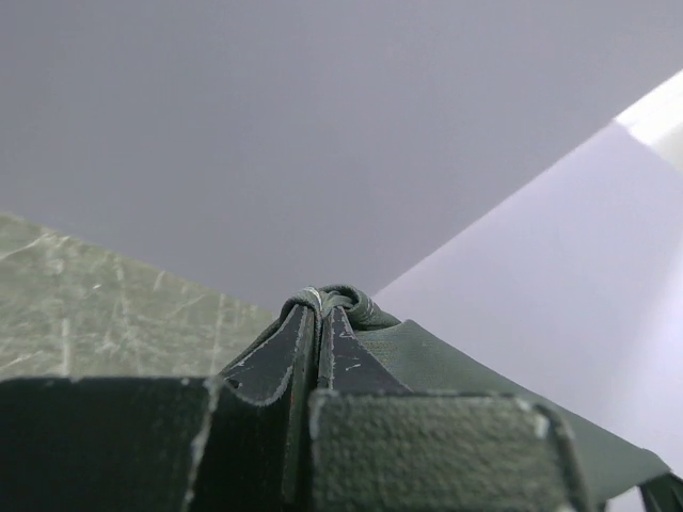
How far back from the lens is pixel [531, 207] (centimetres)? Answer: Estimated at 93.8cm.
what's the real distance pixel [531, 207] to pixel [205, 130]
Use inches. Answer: ~28.0in
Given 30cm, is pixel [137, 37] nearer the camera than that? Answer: No
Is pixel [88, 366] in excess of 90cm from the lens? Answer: No
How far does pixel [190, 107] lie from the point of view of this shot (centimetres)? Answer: I'd estimate 60.7cm.
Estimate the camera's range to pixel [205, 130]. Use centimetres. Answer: Roughly 64.1cm from the viewpoint.
